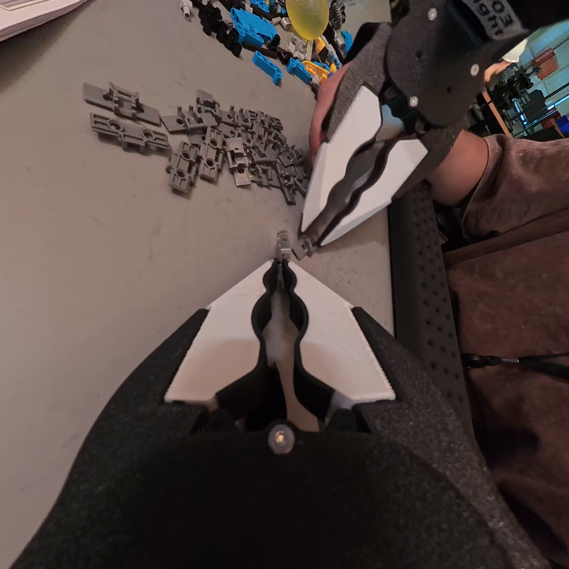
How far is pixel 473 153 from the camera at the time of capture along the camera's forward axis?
1.125ft

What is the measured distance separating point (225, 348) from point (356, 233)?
217mm

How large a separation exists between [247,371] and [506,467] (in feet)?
1.360

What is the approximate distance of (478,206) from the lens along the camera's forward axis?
37.1 cm

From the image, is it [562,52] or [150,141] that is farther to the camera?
[562,52]

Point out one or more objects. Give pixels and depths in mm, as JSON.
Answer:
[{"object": "counter", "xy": [77, 246], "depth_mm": 113}, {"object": "brown sleeve", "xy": [508, 191], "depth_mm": 338}, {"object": "little grey nub", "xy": [282, 244], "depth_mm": 154}, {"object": "yellowish translucent dome", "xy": [306, 15], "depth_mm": 295}]

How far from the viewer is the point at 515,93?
2740mm

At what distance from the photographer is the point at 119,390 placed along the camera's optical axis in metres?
0.065

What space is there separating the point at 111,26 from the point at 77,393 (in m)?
0.228

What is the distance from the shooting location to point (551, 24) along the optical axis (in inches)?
4.39

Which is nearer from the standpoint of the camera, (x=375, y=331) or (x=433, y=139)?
(x=375, y=331)

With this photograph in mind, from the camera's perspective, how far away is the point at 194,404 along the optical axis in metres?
0.062

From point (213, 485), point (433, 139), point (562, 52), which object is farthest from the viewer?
point (562, 52)

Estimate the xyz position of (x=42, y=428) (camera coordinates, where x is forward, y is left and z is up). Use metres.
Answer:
(0.090, 0.092, -0.055)

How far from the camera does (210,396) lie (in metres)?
0.064

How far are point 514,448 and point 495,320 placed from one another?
15.2cm

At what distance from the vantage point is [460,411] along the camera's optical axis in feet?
0.739

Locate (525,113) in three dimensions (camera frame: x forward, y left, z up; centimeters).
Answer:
(336.5, -339.4, 241.2)
